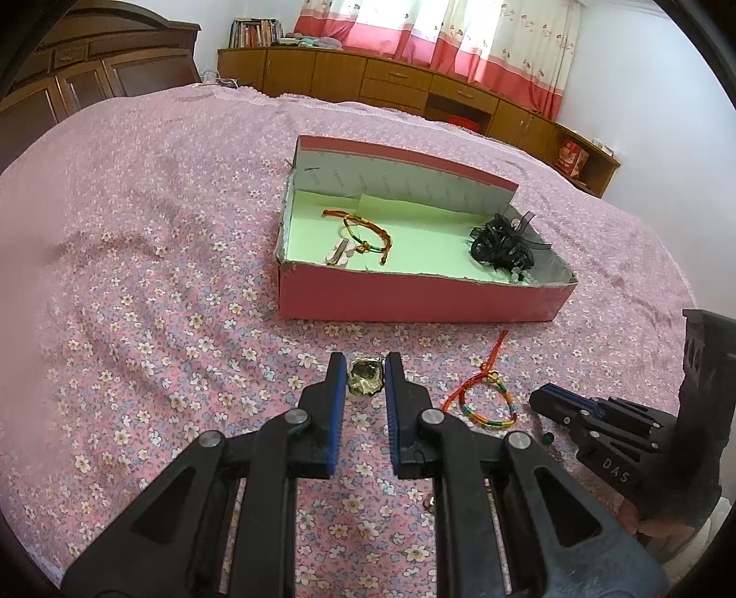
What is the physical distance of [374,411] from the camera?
0.519 feet

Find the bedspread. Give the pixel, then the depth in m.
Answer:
(161, 285), 0.178 m

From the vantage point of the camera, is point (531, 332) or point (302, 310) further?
point (531, 332)

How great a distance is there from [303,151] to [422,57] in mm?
2414

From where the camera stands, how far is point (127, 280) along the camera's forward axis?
0.561 ft

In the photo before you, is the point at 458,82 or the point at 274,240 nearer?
the point at 274,240

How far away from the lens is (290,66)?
4.980ft

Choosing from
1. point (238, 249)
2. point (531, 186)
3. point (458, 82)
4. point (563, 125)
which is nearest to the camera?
point (238, 249)

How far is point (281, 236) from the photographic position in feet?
0.571

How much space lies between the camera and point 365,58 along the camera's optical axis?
5.008 ft

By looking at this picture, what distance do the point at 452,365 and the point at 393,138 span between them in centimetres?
45.3

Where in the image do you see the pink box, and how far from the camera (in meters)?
(414, 303), 0.189 meters

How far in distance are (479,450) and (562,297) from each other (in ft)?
0.744

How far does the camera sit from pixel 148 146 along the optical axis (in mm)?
327

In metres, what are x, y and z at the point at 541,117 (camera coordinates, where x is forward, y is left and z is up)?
(1.620, -1.447, 1.433)

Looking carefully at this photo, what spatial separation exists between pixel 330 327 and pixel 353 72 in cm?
216.1

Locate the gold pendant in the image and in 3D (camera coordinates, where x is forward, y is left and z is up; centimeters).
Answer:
[365,376], at (12.0, -0.1, -3.7)

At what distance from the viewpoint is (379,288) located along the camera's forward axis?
17.4 cm

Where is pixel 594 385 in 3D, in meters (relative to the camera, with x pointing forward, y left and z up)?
(0.197, -0.227, -0.091)

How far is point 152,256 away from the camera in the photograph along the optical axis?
0.648 feet
